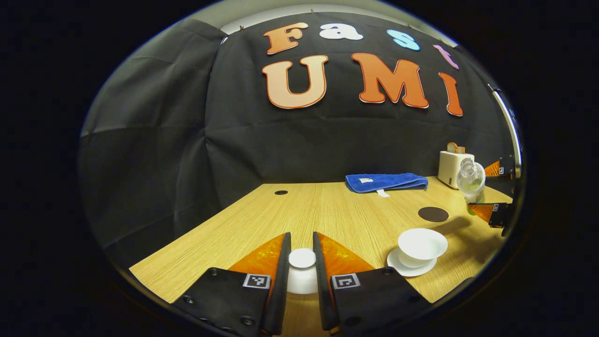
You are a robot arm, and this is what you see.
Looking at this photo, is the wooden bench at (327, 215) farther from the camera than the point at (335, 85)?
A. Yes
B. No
B.
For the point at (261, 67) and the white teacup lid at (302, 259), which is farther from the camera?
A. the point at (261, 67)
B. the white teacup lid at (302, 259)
A.
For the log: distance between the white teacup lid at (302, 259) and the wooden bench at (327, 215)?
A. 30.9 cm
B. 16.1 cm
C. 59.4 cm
A.
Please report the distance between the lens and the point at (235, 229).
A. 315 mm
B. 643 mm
A.
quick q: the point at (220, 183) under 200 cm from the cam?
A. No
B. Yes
B.
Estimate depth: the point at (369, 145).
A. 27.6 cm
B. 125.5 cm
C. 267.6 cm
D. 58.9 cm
D.
